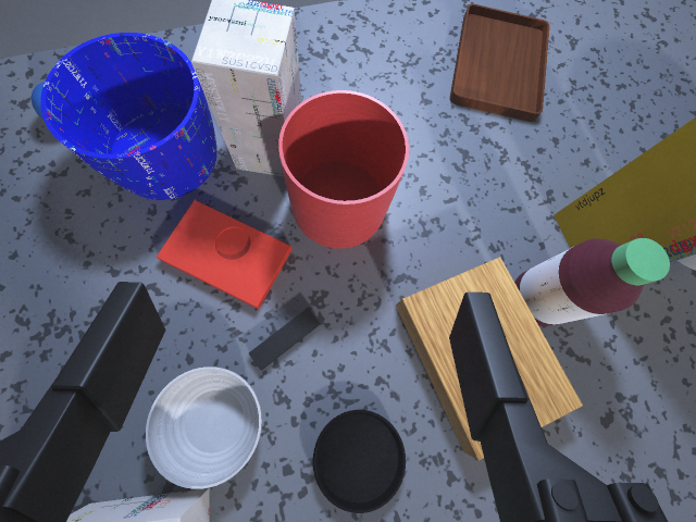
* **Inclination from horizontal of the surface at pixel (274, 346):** 0 degrees
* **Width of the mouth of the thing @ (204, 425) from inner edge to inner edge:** 0.085 meters
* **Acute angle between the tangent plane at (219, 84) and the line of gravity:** 0 degrees
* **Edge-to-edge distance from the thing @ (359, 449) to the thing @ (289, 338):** 0.071 meters
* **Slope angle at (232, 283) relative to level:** 0 degrees
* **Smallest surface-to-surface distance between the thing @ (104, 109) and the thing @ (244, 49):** 0.014 meters
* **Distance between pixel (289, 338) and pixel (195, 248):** 0.124 meters
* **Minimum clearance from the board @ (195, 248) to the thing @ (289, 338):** 0.028 meters
